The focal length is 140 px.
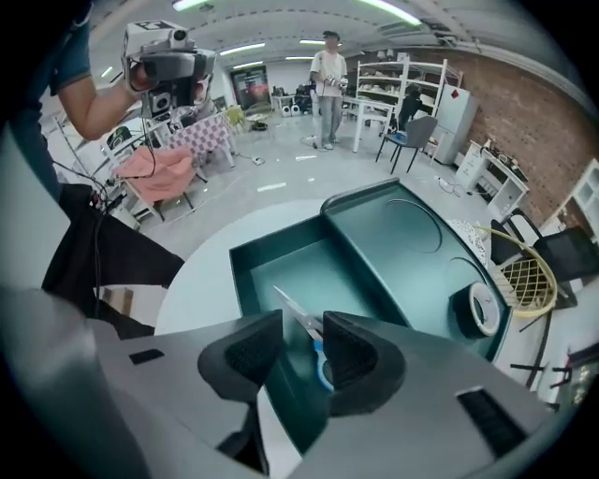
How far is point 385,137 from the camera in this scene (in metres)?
1.495

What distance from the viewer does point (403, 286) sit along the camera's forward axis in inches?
5.81

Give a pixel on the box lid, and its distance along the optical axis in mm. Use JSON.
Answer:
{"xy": [403, 235], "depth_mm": 186}

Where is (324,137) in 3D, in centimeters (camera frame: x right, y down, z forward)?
(40.4, -187.1, 214.2)

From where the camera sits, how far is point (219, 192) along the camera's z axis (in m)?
1.506

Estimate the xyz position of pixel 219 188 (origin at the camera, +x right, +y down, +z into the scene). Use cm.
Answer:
(-101.1, -67.7, 154.9)

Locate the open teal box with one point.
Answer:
(246,282)

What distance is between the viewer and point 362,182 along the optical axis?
1581mm

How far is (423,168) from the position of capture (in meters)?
1.892

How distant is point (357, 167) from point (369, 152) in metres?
0.752

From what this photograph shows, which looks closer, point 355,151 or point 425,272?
point 425,272

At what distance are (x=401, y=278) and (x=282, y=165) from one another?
2087mm

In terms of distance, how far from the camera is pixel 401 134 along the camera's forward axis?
4.372ft

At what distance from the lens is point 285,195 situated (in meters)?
1.432

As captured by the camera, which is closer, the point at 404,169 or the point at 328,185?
the point at 328,185

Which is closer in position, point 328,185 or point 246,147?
point 328,185

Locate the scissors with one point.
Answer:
(295,314)

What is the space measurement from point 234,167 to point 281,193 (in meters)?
1.058

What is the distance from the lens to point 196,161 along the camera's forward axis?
1878mm

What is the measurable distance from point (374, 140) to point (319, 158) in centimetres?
182.6
